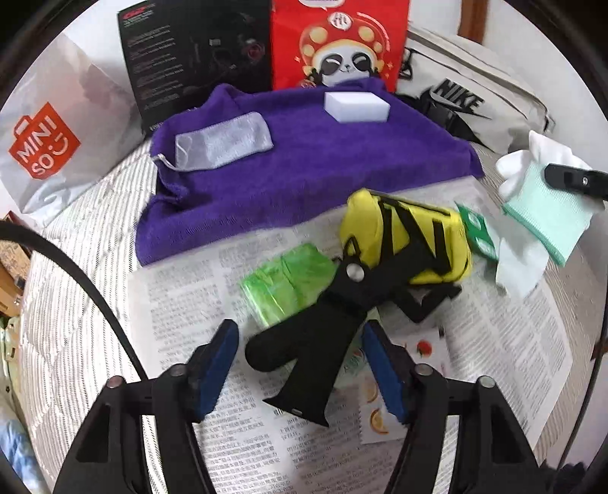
The camera depth at the spot at pixel 303,133 is 24 cm.
From the lens, the black strap near 304,365 is about 10 cm away.
The camera is separated from the spot at pixel 195,200 by 18 cm.
